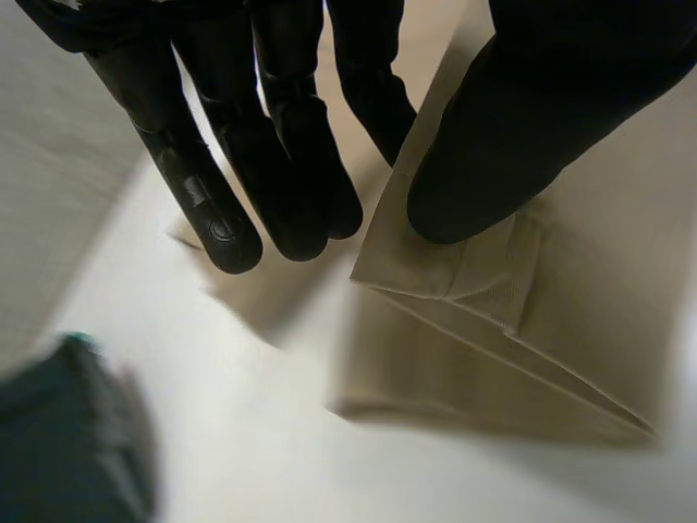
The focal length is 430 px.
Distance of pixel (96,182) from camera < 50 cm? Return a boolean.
false
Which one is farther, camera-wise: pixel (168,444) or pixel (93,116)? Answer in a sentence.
Between pixel (93,116) and pixel (168,444), the one that lies farther from the camera is pixel (93,116).
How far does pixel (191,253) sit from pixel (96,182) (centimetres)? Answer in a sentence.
Between pixel (96,182) and pixel (191,253), the distance is 33 cm.
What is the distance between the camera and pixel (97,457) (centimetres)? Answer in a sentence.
The depth of pixel (97,457) is 33 cm.
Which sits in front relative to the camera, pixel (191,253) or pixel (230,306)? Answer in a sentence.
When pixel (191,253) and pixel (230,306) are compared by distance to the camera, the closer is pixel (230,306).
